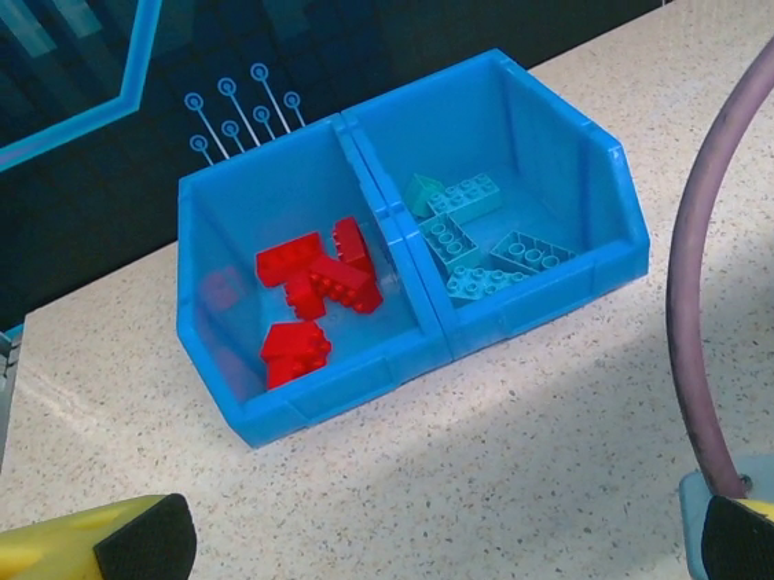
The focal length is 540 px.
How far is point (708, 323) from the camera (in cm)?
37.1
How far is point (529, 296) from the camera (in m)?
0.358
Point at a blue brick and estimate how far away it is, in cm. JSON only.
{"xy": [520, 253], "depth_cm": 42.3}
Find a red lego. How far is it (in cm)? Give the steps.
Location: (337, 281)
Endpoints: (310, 268), (381, 301)
Size in the image = sqrt((381 - 310)**2 + (301 - 268)**2) = 78 px
Physical size ~ 6.8 cm
Distance from the camera = focal length * physical size / size in the image = 540 * 6.8 / 78 = 47.1 cm
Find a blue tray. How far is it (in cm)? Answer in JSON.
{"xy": [477, 117], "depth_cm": 50.1}
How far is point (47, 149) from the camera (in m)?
0.520
